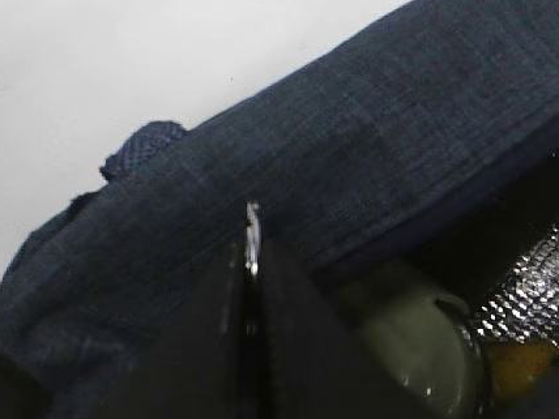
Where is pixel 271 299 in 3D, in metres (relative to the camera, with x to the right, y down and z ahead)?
(-0.001, 0.013, 0.097)

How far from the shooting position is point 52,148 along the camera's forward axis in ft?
1.411

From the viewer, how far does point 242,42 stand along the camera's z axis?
0.475 m

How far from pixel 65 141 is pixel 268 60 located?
154 millimetres

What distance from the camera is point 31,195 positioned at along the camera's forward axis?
1.339 feet

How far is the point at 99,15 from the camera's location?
51.6cm

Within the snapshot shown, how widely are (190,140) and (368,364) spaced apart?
0.075 meters

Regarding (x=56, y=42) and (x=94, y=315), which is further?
(x=56, y=42)

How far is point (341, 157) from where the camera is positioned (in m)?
0.139

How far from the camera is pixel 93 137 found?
43.2cm

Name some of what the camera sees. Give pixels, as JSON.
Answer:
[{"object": "yellow pear", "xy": [521, 370]}]

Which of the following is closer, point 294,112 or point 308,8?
point 294,112

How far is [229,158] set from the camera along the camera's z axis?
138 mm

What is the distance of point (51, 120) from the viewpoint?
1.466 feet

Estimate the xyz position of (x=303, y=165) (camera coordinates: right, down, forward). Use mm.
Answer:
(5, -10, 138)

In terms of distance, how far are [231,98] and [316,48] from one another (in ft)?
0.249

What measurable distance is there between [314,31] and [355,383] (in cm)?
42.6

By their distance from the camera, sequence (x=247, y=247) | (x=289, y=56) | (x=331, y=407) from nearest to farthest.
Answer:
1. (x=331, y=407)
2. (x=247, y=247)
3. (x=289, y=56)
